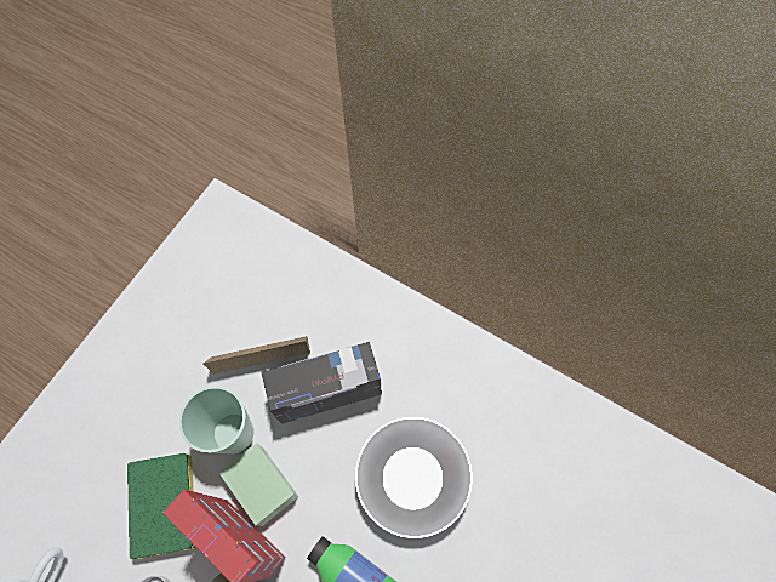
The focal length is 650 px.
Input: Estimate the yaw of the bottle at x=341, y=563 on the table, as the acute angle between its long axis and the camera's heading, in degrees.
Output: 54
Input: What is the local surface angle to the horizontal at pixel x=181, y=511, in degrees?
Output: 0
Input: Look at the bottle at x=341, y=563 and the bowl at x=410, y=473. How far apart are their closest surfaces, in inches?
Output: 1.5
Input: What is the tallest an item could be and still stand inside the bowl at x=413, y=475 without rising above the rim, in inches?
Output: 1.4
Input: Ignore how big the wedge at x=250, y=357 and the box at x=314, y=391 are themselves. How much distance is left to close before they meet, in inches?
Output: 1.2
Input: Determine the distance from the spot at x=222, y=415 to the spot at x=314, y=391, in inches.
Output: 5.7
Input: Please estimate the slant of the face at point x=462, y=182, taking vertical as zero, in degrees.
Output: 0
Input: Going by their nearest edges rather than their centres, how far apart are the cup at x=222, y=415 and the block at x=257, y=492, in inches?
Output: 0.3
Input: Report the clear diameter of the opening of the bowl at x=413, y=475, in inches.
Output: 5.2
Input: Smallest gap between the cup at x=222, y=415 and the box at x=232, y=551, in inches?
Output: 1.7
